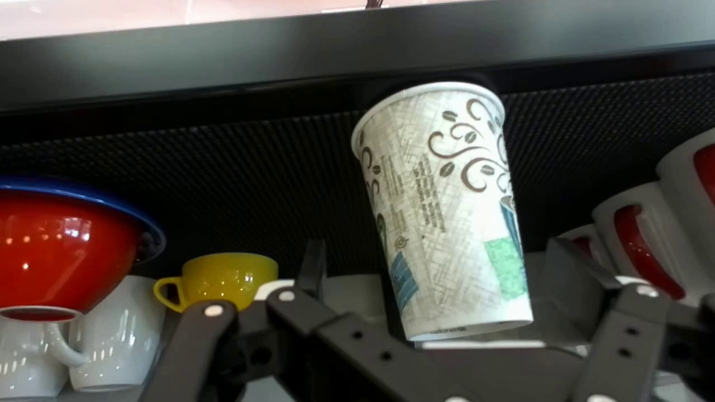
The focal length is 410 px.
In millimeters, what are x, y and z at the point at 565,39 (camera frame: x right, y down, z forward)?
(103, -83, 207)

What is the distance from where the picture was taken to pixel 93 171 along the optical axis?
23.9 cm

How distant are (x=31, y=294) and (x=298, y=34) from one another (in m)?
0.209

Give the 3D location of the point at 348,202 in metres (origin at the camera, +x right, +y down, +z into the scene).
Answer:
(-0.009, -0.001, 0.307)

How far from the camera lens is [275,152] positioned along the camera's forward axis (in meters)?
0.243

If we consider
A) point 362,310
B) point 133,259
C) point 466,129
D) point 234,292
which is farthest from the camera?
point 362,310

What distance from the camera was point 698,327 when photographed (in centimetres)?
11.0

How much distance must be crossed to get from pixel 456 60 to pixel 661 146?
18.0cm

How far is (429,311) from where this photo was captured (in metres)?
0.168

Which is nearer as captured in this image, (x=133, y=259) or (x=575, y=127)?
(x=575, y=127)

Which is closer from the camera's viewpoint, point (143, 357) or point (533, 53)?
point (533, 53)

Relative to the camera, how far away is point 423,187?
0.180 metres

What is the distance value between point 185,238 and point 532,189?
0.282 m

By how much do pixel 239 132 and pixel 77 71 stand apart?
0.080m

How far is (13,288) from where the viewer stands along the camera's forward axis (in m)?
0.229

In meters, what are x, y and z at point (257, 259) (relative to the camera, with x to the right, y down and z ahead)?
(-0.096, 0.052, 0.383)

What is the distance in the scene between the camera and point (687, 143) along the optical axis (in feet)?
0.907

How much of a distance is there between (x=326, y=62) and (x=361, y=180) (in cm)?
9.8

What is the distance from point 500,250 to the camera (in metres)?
0.171

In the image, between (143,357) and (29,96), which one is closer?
(29,96)

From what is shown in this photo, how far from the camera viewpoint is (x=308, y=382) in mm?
103

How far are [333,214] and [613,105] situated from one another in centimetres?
19.9

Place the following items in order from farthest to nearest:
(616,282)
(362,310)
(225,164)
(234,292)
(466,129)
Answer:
1. (362,310)
2. (234,292)
3. (225,164)
4. (466,129)
5. (616,282)
